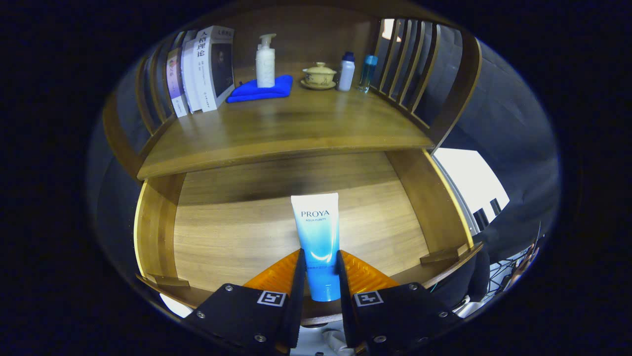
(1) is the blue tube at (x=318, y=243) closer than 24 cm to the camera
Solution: yes
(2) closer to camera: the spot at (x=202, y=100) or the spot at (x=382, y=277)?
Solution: spot at (x=382, y=277)
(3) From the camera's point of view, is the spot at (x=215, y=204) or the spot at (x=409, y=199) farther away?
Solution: spot at (x=409, y=199)
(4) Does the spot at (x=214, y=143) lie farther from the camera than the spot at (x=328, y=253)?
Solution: yes
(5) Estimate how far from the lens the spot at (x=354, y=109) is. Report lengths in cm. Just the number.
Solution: 28.0
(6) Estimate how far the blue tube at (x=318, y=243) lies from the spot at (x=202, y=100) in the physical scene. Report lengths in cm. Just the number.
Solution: 35.4
